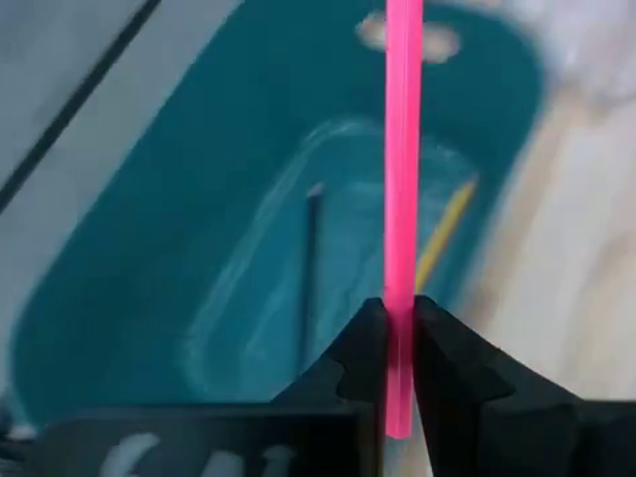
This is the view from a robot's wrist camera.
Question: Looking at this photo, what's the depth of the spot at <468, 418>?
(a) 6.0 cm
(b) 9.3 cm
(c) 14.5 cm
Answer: (a)

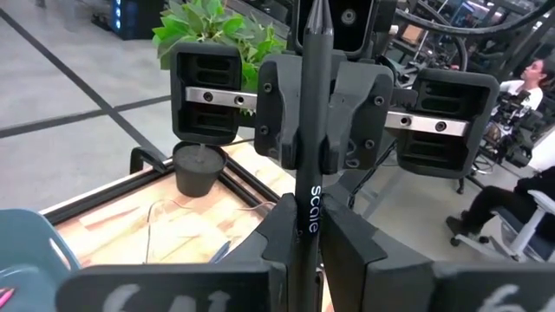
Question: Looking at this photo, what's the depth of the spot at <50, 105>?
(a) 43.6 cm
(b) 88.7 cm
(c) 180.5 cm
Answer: (c)

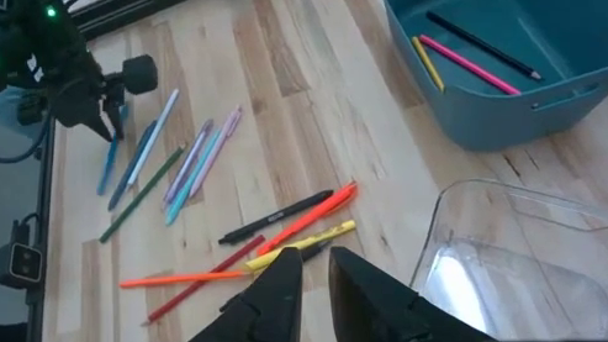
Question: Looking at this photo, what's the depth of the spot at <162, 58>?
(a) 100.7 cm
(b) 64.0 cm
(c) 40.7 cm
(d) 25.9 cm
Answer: (b)

